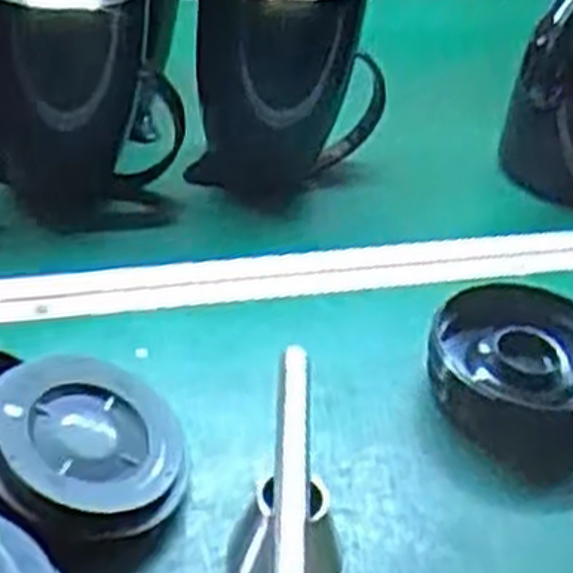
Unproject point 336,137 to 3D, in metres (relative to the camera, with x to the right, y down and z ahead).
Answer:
(0.043, -0.128, 0.942)

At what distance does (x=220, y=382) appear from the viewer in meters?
0.738

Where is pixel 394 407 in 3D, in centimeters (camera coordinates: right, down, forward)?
(7.0, 7.9, 73.3)

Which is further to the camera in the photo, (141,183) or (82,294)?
(141,183)

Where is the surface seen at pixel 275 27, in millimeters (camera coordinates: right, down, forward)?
(-9, -208, 876)

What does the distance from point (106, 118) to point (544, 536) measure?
1.535ft

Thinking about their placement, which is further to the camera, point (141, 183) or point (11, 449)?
point (141, 183)

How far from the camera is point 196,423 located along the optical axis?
0.709 meters

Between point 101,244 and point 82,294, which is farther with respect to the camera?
point 101,244

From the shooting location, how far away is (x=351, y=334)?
2.570 ft

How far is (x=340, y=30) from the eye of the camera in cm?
86.8

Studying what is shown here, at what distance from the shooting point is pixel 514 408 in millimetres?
725

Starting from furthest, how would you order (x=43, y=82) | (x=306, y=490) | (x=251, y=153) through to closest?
(x=251, y=153), (x=43, y=82), (x=306, y=490)

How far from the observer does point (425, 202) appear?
97.0 cm

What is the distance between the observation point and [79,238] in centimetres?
87.1

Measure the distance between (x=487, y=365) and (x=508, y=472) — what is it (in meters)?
0.072

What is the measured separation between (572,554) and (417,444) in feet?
0.368

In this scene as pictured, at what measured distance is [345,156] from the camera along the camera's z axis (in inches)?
37.72

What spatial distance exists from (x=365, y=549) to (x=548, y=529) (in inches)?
4.46

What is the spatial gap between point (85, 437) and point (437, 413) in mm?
242

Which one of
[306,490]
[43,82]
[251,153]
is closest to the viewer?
[306,490]

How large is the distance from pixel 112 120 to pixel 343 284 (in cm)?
23.7

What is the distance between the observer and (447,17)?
127.2 cm
